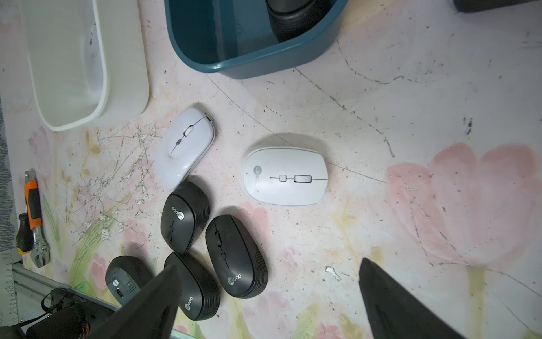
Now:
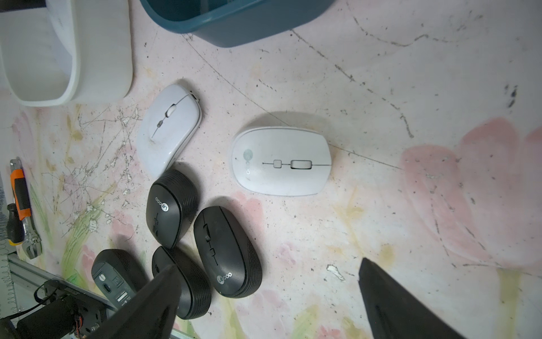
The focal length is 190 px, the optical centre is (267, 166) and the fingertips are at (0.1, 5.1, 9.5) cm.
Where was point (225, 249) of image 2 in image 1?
[235, 253]
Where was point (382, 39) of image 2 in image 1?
[367, 77]
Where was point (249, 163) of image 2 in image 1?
[258, 178]
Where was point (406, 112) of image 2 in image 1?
[388, 136]
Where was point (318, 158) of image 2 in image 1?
[317, 173]
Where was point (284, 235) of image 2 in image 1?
[287, 240]
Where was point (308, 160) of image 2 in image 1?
[309, 175]
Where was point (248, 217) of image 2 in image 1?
[255, 224]
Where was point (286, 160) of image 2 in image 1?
[290, 175]
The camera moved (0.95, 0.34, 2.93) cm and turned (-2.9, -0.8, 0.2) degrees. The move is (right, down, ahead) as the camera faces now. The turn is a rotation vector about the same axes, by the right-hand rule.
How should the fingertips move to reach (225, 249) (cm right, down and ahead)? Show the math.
Same point in image 1: (235, 253)
Lens distortion: small
Corrected for the turn = (235, 253) rotated by (2.9, 0.8, -0.2) degrees = (239, 242)
Disparity in x = 239 - 225 = 14 px
Pixels from centre = 239 - 267 = -28 px
Depth = (focal length * move right - pixels from centre * move ahead) / disparity = (190 * 0.95 - (-28) * 2.93) / 14 = (180.5 - (-82.04)) / 14 = 262.54 / 14 = 18.8 cm
Right of the camera ≈ -4.2 cm
Down from the camera ≈ 7.6 cm
From the fingertips = (right, down, depth) - fingertips = (-4.2, 7.6, 18.8) - (0.1, 5.1, 9.5) = (-4.3, 2.5, 9.3) cm
Would closing now pinch that exact spot? no
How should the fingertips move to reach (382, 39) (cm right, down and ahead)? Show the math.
Same point in image 1: (367, 77)
Lens distortion: small
Corrected for the turn = (367, 77) rotated by (2.9, 0.8, -0.2) degrees = (373, 64)
Disparity in y = 64 - 39 = 25 px
Pixels from centre = 64 - 166 = -102 px
Depth = (focal length * move down - pixels from centre * move ahead) / disparity = (190 * 0.34 - (-102) * 2.93) / 25 = (64.6 - (-298.86)) / 25 = 363.46 / 25 = 14.5 cm
Right of the camera ≈ 8.7 cm
Down from the camera ≈ -9.0 cm
From the fingertips = (right, down, depth) - fingertips = (8.7, -9.0, 14.5) - (0.1, 5.1, 9.5) = (8.6, -14.1, 5.0) cm
Would closing now pinch that exact spot? no
